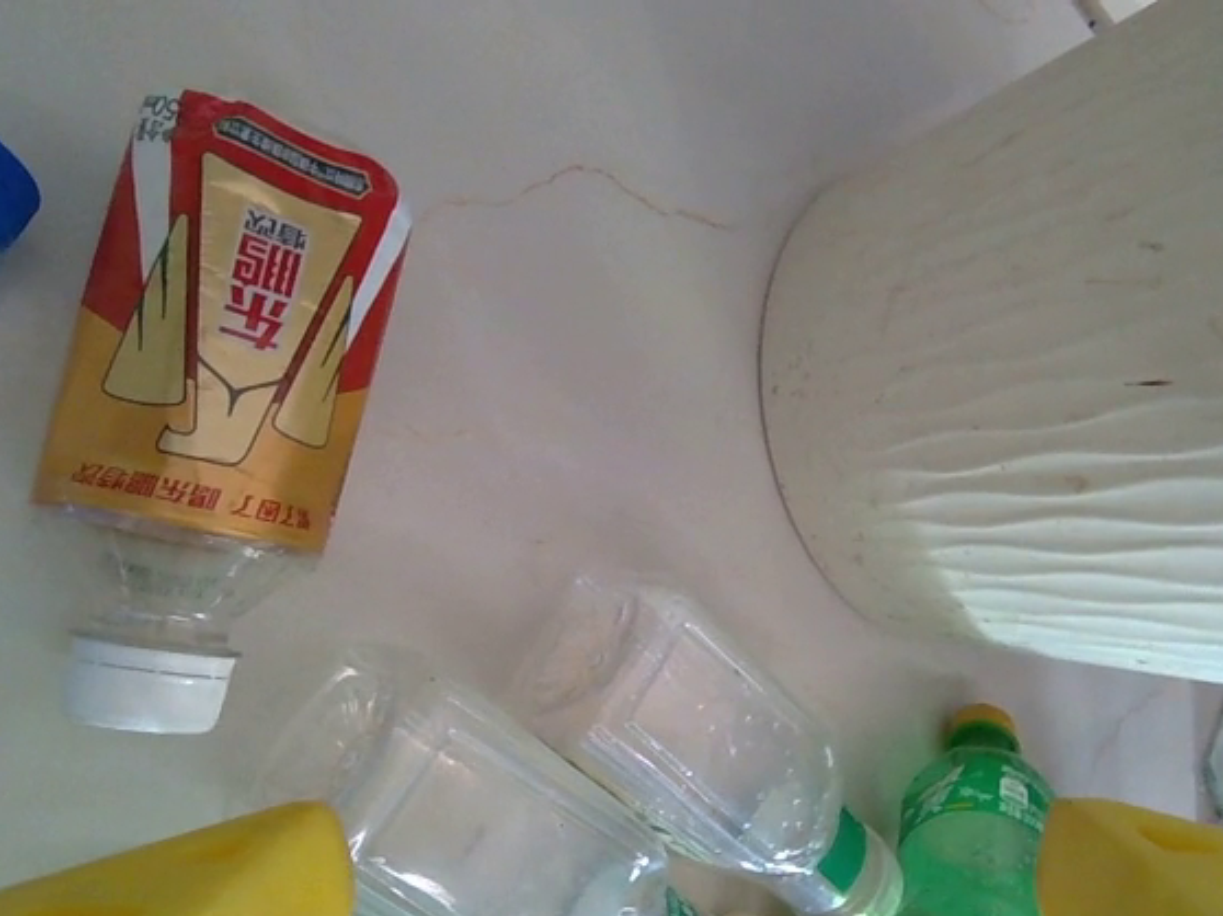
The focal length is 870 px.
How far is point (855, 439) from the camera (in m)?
0.304
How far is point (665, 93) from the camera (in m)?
0.317
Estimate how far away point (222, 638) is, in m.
0.188
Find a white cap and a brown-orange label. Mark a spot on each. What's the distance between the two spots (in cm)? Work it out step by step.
White cap: pixel (123, 689), depth ~ 17.0 cm
Brown-orange label: pixel (250, 250), depth ~ 17.4 cm
Difference in the image plane ~ 9.1 cm
Depth difference = 17.4 - 17.0 = 0.4 cm
Straight-line distance = sqrt(difference in the image plane**2 + depth difference**2) = sqrt(9.1**2 + 0.4**2) = 9.1 cm
